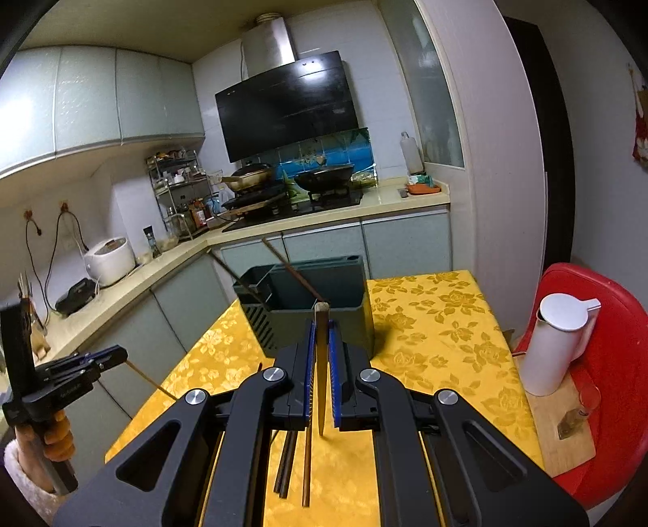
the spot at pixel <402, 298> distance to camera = 531 mm
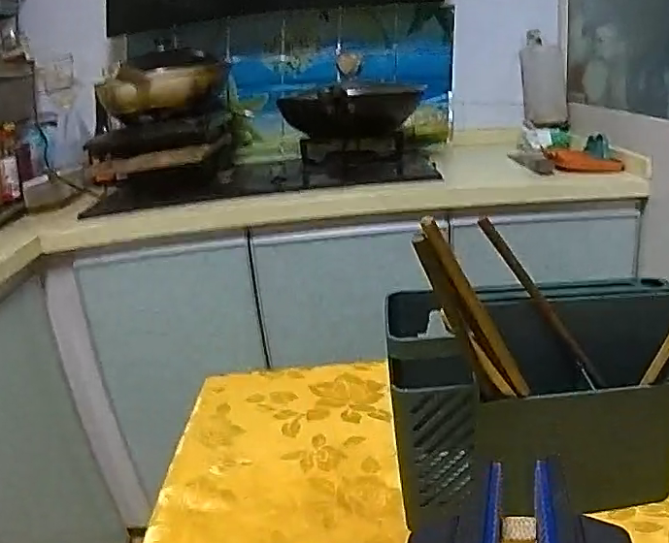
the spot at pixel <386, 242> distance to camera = 1075 mm
